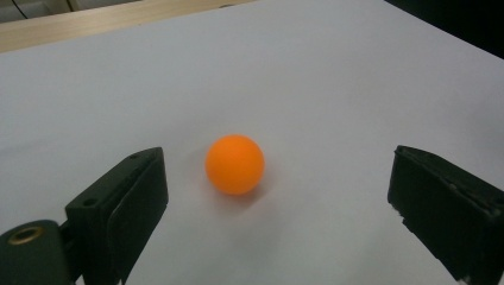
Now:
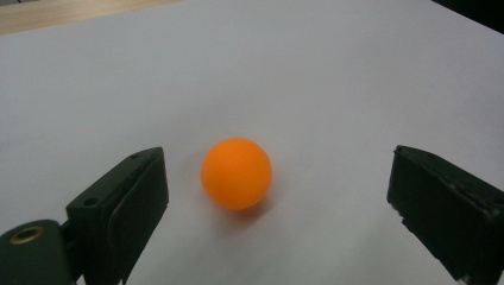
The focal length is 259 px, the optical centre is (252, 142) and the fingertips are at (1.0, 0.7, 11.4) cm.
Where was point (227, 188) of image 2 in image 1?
[227, 177]
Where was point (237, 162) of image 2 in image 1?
[236, 155]
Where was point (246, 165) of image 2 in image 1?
[243, 158]
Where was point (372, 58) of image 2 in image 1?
[364, 66]
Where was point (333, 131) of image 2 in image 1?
[325, 131]
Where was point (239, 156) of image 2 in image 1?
[237, 150]
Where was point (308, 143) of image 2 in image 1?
[301, 141]
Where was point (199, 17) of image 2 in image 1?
[200, 28]
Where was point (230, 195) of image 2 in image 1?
[229, 183]
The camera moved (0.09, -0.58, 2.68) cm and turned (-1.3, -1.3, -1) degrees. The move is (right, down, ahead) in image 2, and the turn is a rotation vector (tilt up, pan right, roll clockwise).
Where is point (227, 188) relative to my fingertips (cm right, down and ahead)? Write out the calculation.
Match in image 1: (227, 177)
Lens distortion: small
With the camera's turn undone = (227, 177) rotated by (1.3, 1.3, 1) degrees = (232, 171)
Parallax in y = 171 - 188 = -17 px
Pixels from centre = 171 - 142 = 29 px
Depth = (focal length * move down - pixels from centre * move ahead) / parallax = (259 * (-0.58) - 29 * 2.68) / (-17) = (-150.22 - 77.72) / (-17) = -227.94 / (-17) = 13.4 cm
Right of the camera = (x - centre x) * depth / focal length = (227 - 252) * 13.4 / 259 = -1.3 cm
Down from the camera = (y - centre y) * depth / focal length = (188 - 142) * 13.4 / 259 = 2.4 cm
Offset = (right, down, depth) - fingertips = (-1.3, 2.4, 13.4) - (1.0, 0.7, 11.4) = (-2.3, 1.7, 2.0) cm
Would the fingertips close on that exact spot? no
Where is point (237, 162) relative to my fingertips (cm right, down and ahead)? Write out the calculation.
Match in image 1: (236, 155)
Lens distortion: small
With the camera's turn undone = (236, 155) rotated by (1.3, 1.3, 1) degrees = (242, 149)
Parallax in y = 149 - 162 = -13 px
Pixels from centre = 149 - 142 = 7 px
Depth = (focal length * move down - pixels from centre * move ahead) / parallax = (259 * (-0.58) - 7 * 2.68) / (-13) = (-150.22 - 18.76) / (-13) = -168.98 / (-13) = 13.0 cm
Right of the camera = (x - centre x) * depth / focal length = (237 - 252) * 13.0 / 259 = -0.8 cm
Down from the camera = (y - centre y) * depth / focal length = (162 - 142) * 13.0 / 259 = 1.0 cm
Offset = (right, down, depth) - fingertips = (-0.8, 1.0, 13.0) - (1.0, 0.7, 11.4) = (-1.8, 0.3, 1.6) cm
Would the fingertips close on that exact spot? maybe
